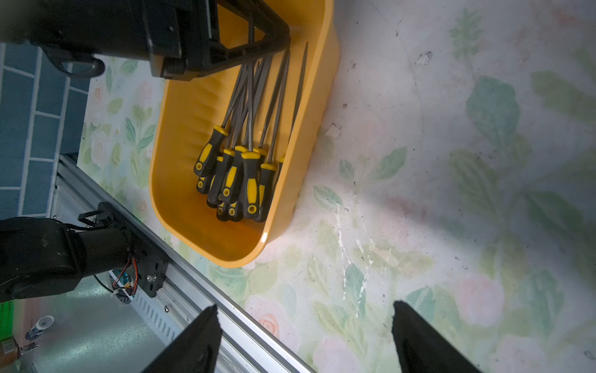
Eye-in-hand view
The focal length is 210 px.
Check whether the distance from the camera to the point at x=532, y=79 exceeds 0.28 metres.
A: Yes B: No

B

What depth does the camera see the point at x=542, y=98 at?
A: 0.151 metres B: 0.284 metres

A

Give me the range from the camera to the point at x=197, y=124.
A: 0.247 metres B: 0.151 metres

A

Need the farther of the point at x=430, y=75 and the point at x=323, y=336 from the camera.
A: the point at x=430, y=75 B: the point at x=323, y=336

B

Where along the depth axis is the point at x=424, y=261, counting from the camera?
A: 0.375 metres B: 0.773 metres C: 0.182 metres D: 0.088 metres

C

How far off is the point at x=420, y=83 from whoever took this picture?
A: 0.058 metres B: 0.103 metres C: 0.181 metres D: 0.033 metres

C

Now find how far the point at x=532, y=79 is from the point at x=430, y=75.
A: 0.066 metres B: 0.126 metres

A

